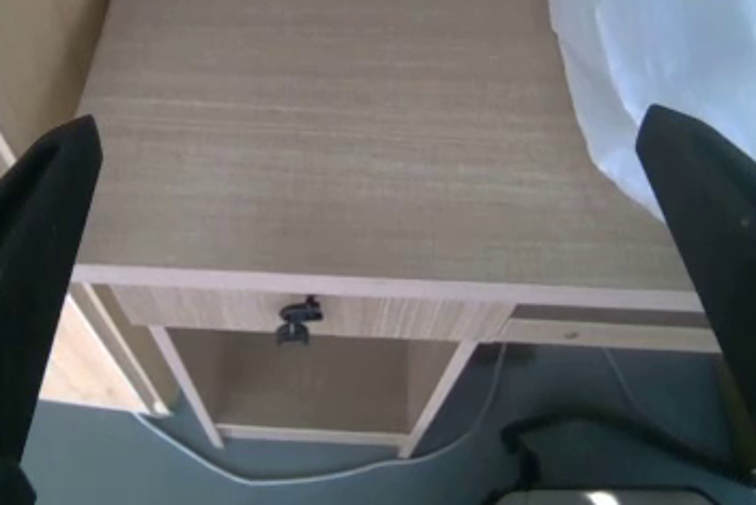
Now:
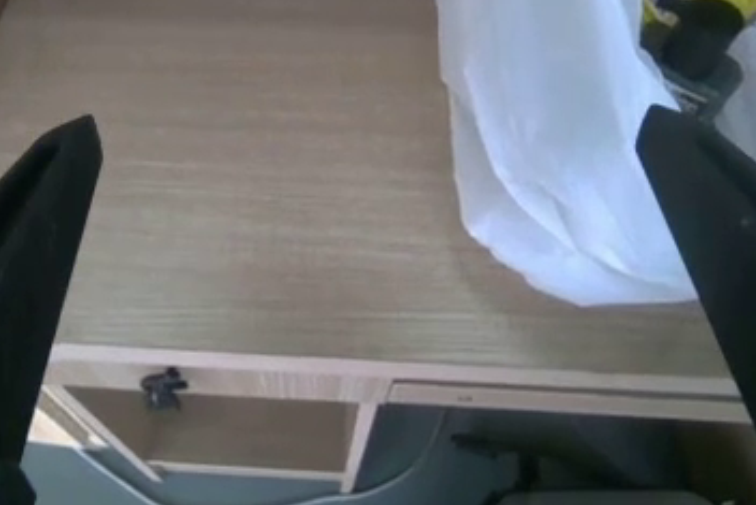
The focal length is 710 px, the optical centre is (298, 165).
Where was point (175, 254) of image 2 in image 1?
[314, 191]
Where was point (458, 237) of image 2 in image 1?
[582, 173]
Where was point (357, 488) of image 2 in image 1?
[416, 453]
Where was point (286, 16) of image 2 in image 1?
out of view
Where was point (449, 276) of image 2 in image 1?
[576, 210]
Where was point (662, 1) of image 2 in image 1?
out of view
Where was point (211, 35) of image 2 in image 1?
out of view
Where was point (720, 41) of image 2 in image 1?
out of view
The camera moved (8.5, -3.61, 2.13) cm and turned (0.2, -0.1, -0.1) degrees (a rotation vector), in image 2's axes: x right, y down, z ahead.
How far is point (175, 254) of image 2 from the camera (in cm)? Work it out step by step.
Match in image 1: (314, 191)
Lens distortion: small
Corrected for the turn = (314, 191) rotated by (-0.2, 0.1, 0.1) degrees = (315, 194)
Parallax in x = 315 − 175 = 140 px
Pixels from centre = 315 − 298 = 17 px
Depth = (focal length × move right − pixels from centre × move ahead) ÷ parallax = (710 × 8.5 − 17 × 2.13) ÷ 140 = (6035 − 36.21) ÷ 140 = 5998.79 ÷ 140 = 42.8 cm
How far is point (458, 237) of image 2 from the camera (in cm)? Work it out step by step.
Match in image 1: (582, 173)
Lens distortion: small
Corrected for the turn = (582, 173) rotated by (-0.2, 0.1, 0.1) degrees = (583, 176)
Parallax in x = 583 − 458 = 125 px
Pixels from centre = 583 − 298 = 285 px
Depth = (focal length × move right − pixels from centre × move ahead) ÷ parallax = (710 × 8.5 − 285 × 2.13) ÷ 125 = (6035 − 607.05) ÷ 125 = 5427.95 ÷ 125 = 43.4 cm
